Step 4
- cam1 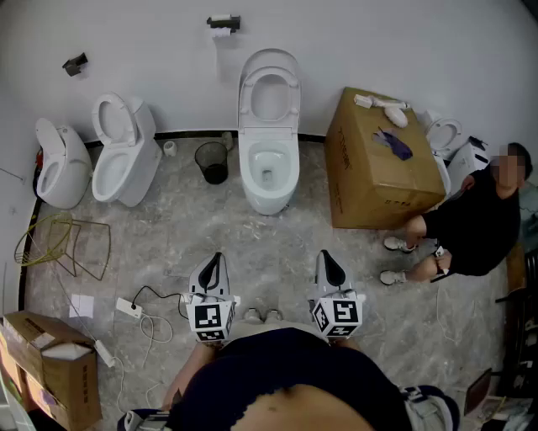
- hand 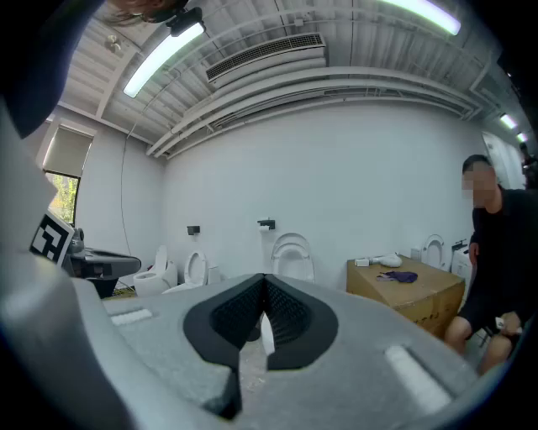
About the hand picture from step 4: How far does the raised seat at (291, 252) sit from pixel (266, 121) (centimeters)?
167 centimeters.
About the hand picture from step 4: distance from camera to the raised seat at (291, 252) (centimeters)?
108 centimeters.
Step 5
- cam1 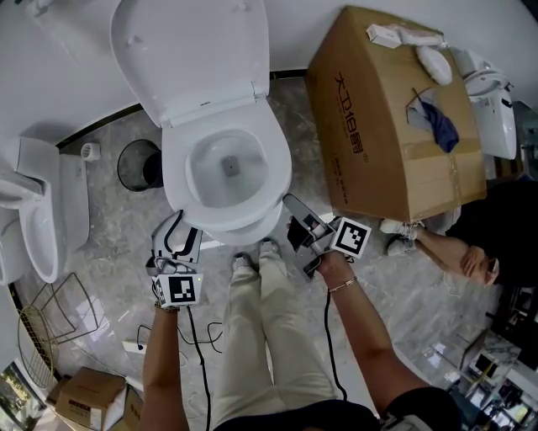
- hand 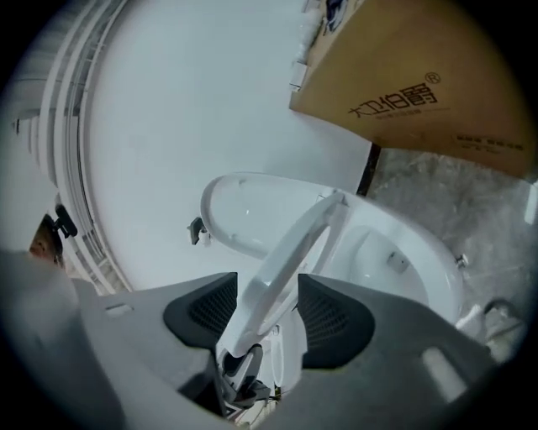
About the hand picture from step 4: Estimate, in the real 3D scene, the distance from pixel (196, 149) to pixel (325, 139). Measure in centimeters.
199 centimeters.
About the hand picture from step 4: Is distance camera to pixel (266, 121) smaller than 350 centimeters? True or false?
True.
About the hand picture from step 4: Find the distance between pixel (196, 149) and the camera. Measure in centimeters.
189 centimeters.
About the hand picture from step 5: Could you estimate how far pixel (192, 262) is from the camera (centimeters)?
93 centimeters.
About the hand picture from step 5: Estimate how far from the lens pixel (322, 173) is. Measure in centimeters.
67 centimeters.
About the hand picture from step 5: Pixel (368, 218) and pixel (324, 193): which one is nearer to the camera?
Pixel (368, 218).
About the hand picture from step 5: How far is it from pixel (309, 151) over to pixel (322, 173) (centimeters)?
14 centimeters.
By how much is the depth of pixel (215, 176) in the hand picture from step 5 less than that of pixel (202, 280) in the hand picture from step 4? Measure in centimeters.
49 centimeters.
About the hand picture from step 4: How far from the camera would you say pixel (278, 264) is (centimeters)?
103 centimeters.
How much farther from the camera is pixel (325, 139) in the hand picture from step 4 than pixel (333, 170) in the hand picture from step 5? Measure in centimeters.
59 centimeters.
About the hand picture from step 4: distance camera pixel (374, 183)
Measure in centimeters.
106 centimeters.
